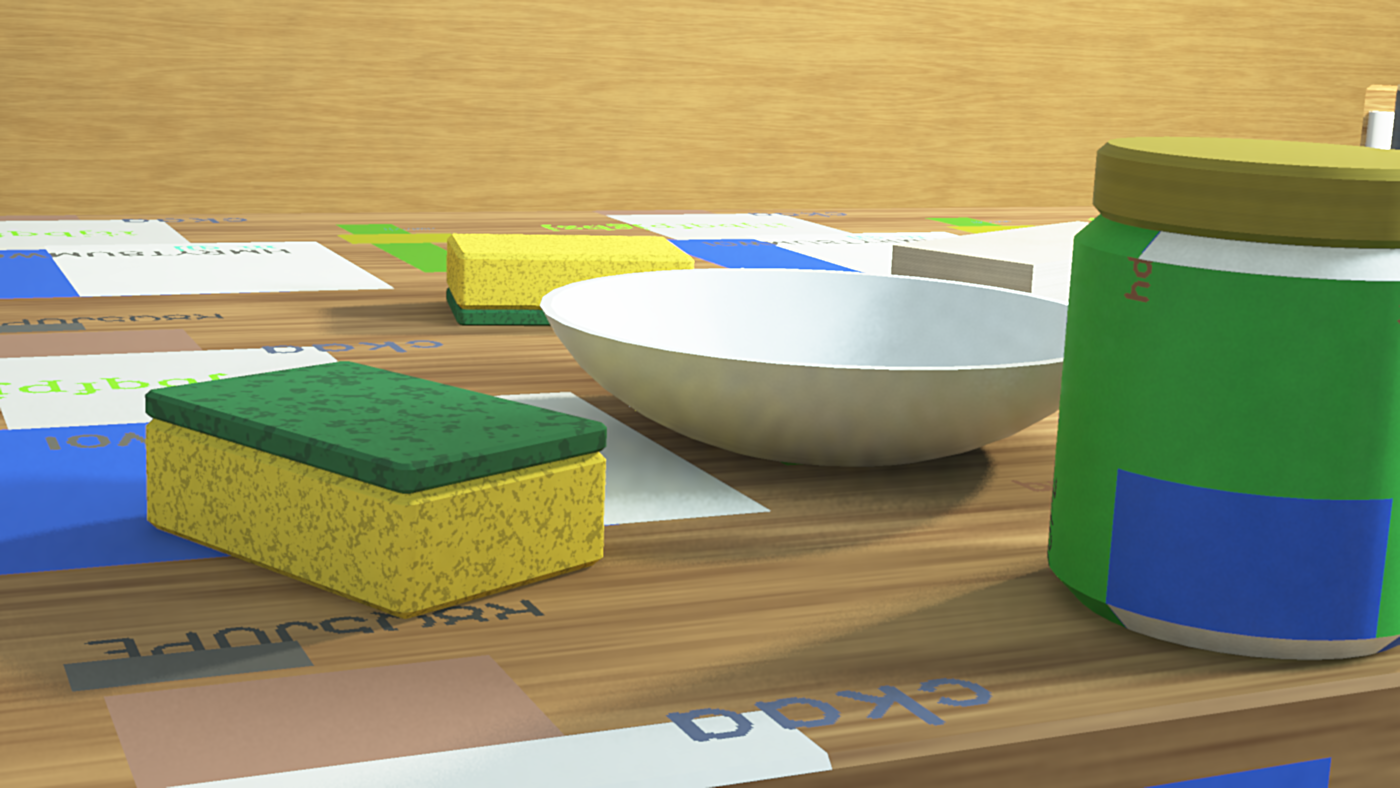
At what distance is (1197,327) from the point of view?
35.5 cm

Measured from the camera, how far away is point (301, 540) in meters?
0.383

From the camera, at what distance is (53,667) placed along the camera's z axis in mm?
335

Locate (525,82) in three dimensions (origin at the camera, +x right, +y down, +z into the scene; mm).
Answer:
(-292, -521, 3152)

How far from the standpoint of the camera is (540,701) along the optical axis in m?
0.329

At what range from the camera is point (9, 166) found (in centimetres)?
291.9

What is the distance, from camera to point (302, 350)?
629 mm

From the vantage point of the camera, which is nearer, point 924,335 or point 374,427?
point 374,427

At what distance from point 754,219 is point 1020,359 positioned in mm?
499

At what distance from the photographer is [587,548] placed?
1.321ft

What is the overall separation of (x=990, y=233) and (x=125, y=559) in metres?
0.409

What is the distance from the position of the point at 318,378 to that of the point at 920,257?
0.291 meters

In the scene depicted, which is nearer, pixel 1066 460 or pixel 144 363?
pixel 1066 460

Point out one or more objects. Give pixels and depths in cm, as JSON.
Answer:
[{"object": "bowl", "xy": [819, 332], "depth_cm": 60.1}]

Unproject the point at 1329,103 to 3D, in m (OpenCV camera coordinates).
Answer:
(1.225, -0.565, 3.670)

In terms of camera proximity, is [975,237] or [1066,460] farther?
[975,237]

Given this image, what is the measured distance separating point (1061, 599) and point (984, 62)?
10.220ft

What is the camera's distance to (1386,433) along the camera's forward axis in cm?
35.4
